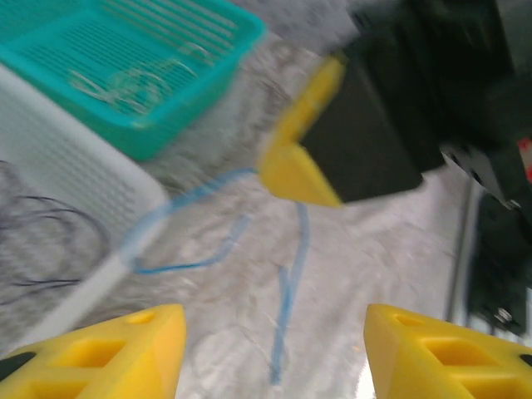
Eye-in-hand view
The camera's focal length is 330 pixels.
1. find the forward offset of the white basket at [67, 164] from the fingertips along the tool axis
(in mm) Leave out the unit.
223
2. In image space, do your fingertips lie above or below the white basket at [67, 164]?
below
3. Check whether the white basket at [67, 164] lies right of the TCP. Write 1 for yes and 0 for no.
0
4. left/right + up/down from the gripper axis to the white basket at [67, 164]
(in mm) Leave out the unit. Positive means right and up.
-198, -31
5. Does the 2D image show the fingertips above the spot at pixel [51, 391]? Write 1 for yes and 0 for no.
1
